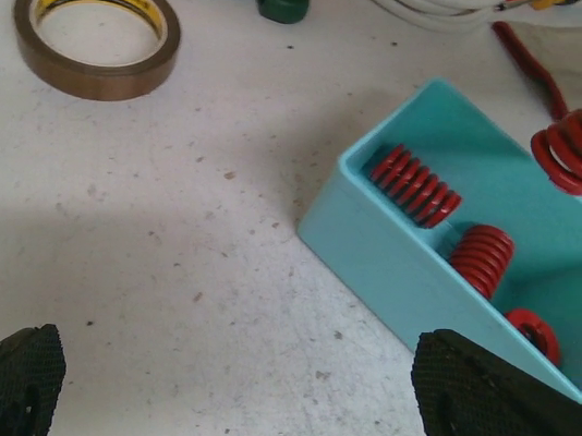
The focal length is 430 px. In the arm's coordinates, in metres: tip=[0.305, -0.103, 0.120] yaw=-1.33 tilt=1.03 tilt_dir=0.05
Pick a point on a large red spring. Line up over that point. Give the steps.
Large red spring: pixel (536, 330)
Where the gripper would land: (172, 409)
Offset right in the picture ≈ 0.161 m
Offset up in the picture ≈ 0.031 m
Picture right, in the arm's axes = (cos(yaw), sin(yaw)) = (cos(-1.33), sin(-1.33)) = (0.238, -0.971)
Picture up, in the arm's axes = (-sin(yaw), cos(yaw)) = (0.971, 0.238)
Move = offset right × picture right + offset up × picture up = 0.161 × (0.238, -0.971) + 0.031 × (0.971, 0.238) = (0.068, -0.149) m
Goal = tip + move = (0.305, -0.103) + (0.068, -0.149) = (0.373, -0.252) m
Distance to move = √(0.068² + (-0.149)²) = 0.164 m
Lined up before moving (within 0.02 m)? 0.164 ≥ 0.02, so no
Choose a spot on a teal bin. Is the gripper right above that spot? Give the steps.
Teal bin: pixel (391, 259)
Where the gripper would land: (172, 409)
Offset right in the picture ≈ 0.090 m
Offset up in the picture ≈ 0.060 m
Picture right, in the arm's axes = (cos(yaw), sin(yaw)) = (cos(-1.33), sin(-1.33)) = (0.238, -0.971)
Picture up, in the arm's axes = (-sin(yaw), cos(yaw)) = (0.971, 0.238)
Move = offset right × picture right + offset up × picture up = 0.090 × (0.238, -0.971) + 0.060 × (0.971, 0.238) = (0.080, -0.073) m
Goal = tip + move = (0.305, -0.103) + (0.080, -0.073) = (0.385, -0.176) m
Distance to move = √(0.080² + (-0.073)²) = 0.108 m
Lined up (within 0.02 m)? 0.108 ≥ 0.02, so no
